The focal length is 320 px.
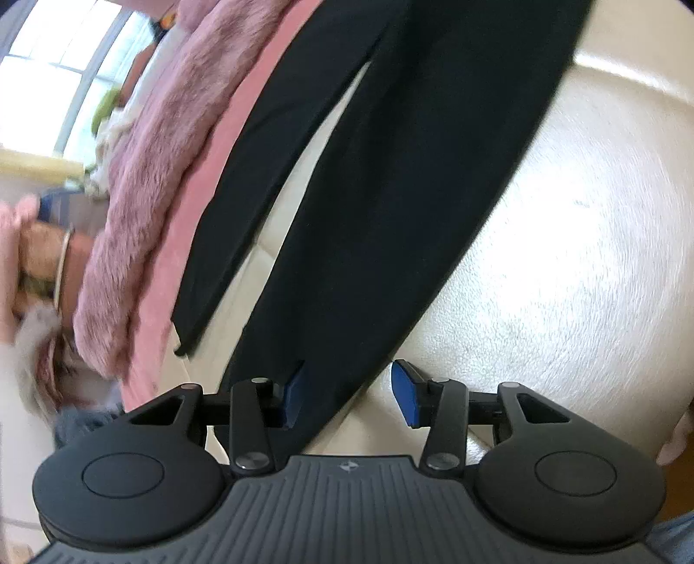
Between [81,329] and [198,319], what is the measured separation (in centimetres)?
33.7

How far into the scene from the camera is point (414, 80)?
17.2 cm

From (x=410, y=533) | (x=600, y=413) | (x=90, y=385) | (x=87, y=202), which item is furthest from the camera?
(x=87, y=202)

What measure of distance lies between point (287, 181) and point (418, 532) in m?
0.261

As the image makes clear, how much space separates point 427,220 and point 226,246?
0.215m

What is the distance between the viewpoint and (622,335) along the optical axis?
90 mm

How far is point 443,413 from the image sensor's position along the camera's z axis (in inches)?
3.14

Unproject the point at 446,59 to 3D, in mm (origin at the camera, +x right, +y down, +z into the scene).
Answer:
(62, -145, 159)

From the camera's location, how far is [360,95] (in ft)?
0.653

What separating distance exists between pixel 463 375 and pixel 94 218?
2.300 meters

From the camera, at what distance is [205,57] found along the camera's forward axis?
1.154ft

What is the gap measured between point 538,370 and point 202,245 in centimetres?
34.8

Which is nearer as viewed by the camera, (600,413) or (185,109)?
(600,413)

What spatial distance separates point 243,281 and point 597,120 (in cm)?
28.5

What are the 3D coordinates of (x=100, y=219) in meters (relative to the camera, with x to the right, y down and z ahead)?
(-1.617, -0.464, 1.630)

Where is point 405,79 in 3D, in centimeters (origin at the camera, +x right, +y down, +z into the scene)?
(3.8, -13.7, 17.6)

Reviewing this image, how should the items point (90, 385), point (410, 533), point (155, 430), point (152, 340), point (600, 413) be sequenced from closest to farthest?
1. point (410, 533)
2. point (155, 430)
3. point (600, 413)
4. point (152, 340)
5. point (90, 385)

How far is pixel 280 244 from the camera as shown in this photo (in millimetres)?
248

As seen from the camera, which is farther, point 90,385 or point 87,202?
point 87,202

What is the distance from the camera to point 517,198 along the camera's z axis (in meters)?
0.130

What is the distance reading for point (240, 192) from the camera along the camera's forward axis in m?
0.303

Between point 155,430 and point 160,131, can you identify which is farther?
point 160,131

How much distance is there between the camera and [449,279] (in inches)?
5.85
